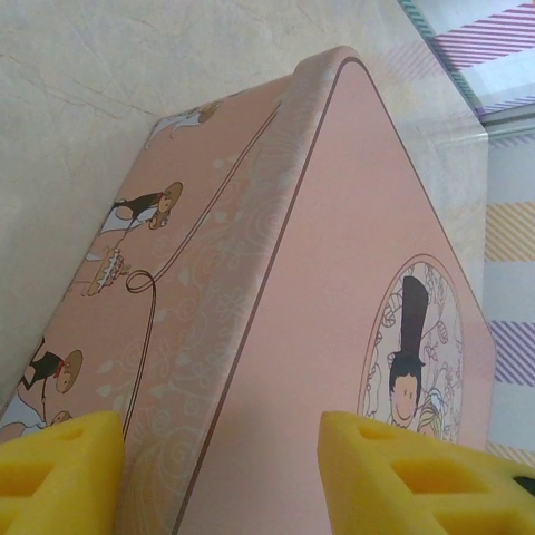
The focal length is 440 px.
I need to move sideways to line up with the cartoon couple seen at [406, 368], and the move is 3 inches to the right.
